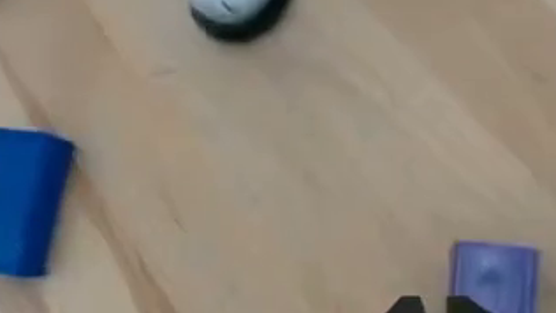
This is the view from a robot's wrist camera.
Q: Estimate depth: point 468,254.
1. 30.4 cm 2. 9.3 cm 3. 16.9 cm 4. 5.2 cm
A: 3
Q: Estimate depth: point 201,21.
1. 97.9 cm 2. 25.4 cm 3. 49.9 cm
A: 2
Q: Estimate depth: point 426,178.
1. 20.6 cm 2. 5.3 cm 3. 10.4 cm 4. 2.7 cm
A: 1
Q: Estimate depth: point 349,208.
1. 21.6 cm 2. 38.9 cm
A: 1
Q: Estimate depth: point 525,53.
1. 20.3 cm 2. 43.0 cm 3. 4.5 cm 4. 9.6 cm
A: 1
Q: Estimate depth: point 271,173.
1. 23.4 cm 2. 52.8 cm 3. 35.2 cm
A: 1
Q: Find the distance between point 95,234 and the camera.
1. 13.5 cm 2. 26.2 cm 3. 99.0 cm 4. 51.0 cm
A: 2
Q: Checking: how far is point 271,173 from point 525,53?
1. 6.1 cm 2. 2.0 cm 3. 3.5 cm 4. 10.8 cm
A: 4
